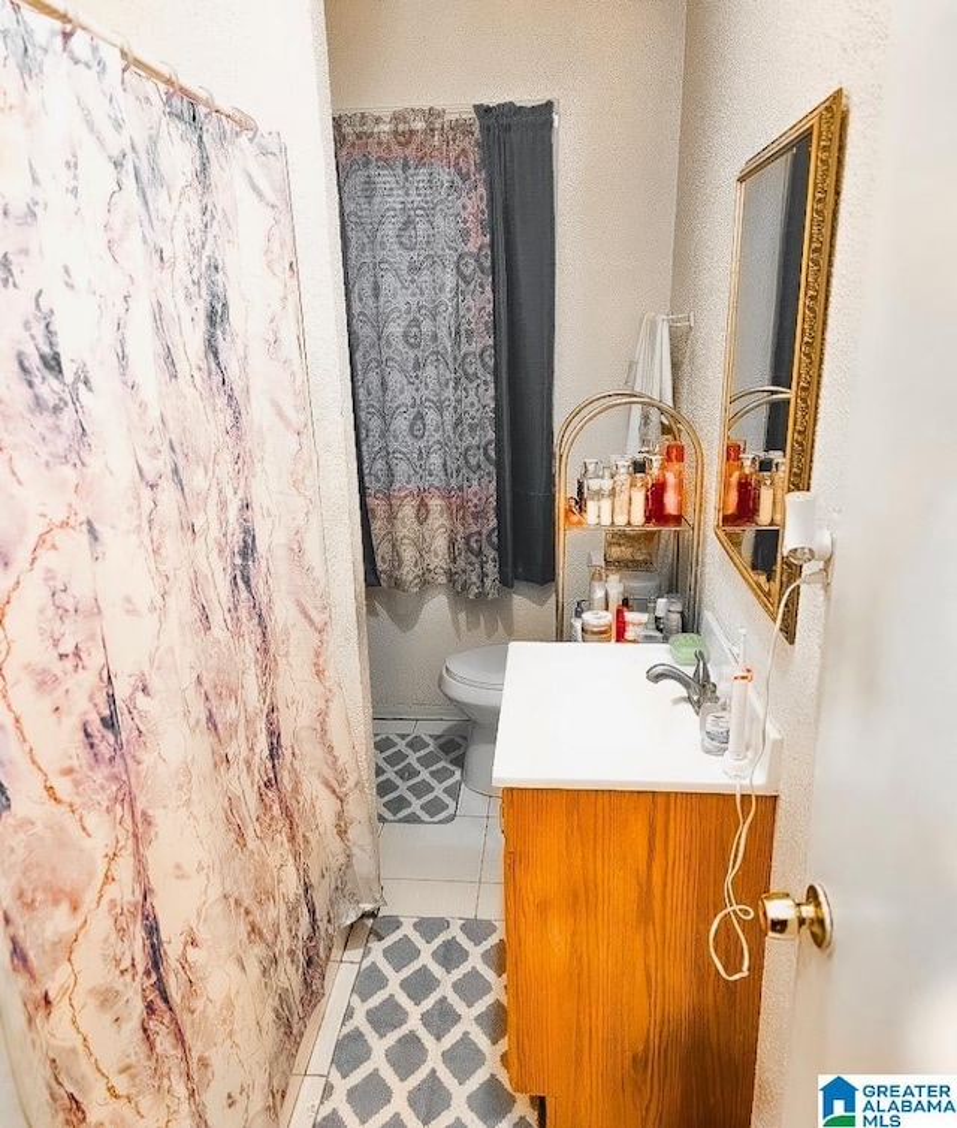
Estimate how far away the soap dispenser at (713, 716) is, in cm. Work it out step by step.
Edge pixels: (719, 676), (716, 756)
Real span ≈ 13.9 cm
Span in the image = sqrt((719 - 716)^2 + (756 - 676)^2) = 80 px
Focal length ≈ 800 px
Depth = focal length * real span / span in the image = 800 * 13.9 / 80 = 139.0 cm
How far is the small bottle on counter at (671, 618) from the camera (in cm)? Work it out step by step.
Edge pixels: (669, 595), (667, 641)
Real span ≈ 11.2 cm
Span in the image = sqrt((669 - 667)^2 + (641 - 595)^2) = 46 px
Depth = focal length * real span / span in the image = 800 * 11.2 / 46 = 194.8 cm
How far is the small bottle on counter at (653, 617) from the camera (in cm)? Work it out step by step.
Edge pixels: (658, 597), (652, 642)
Real span ≈ 11.4 cm
Span in the image = sqrt((658 - 652)^2 + (642 - 597)^2) = 45 px
Depth = focal length * real span / span in the image = 800 * 11.4 / 45 = 202.7 cm
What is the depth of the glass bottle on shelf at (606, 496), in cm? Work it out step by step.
Edge pixels: (607, 466), (605, 526)
Real span ≈ 14.9 cm
Span in the image = sqrt((607 - 605)^2 + (526 - 466)^2) = 60 px
Depth = focal length * real span / span in the image = 800 * 14.9 / 60 = 198.7 cm
